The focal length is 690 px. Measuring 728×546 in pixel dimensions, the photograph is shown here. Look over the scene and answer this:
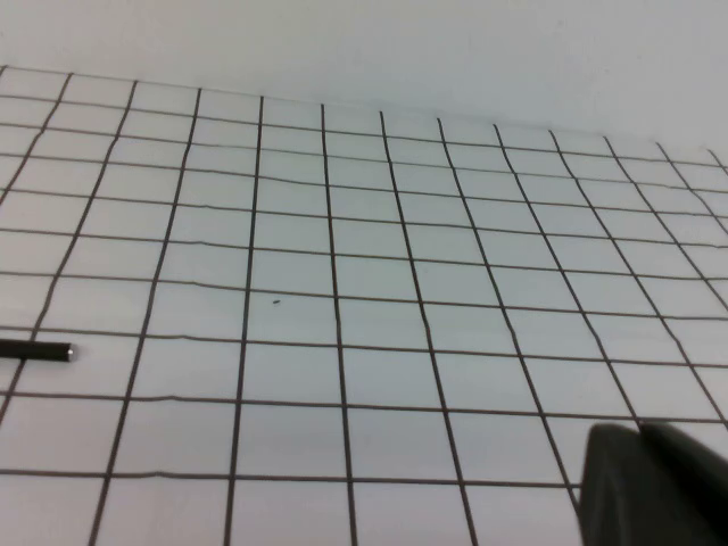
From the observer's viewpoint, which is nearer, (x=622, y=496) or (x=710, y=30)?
(x=622, y=496)

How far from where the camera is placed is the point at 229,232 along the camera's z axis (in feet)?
1.42

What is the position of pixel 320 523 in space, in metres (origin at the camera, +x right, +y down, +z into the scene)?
(-0.018, 0.099, 0.291)

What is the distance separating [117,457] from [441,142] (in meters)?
0.39

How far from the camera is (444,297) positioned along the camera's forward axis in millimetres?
426

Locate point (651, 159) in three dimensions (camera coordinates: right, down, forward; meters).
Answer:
(0.268, -0.119, 0.646)

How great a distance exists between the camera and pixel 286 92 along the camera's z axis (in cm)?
59.4

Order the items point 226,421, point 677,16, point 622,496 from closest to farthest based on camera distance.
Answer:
point 622,496, point 226,421, point 677,16

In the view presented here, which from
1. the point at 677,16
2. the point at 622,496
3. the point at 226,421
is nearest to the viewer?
the point at 622,496

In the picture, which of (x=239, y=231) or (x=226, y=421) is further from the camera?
(x=239, y=231)

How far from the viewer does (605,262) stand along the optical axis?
49.4 cm

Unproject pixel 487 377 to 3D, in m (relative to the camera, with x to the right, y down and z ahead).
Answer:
(0.069, 0.049, 0.379)

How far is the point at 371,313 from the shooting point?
40.1 centimetres

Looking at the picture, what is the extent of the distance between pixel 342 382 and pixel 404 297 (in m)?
0.09

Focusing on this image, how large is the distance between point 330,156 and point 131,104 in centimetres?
15.6

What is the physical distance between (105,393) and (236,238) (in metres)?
0.14

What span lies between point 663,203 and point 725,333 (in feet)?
0.54

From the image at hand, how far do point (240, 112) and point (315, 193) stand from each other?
12.1 centimetres

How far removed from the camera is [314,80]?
1.936 feet

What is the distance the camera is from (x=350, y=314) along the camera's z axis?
15.61 inches

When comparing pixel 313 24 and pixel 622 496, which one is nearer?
pixel 622 496

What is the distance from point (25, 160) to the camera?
1.460ft

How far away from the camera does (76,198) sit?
1.398 feet
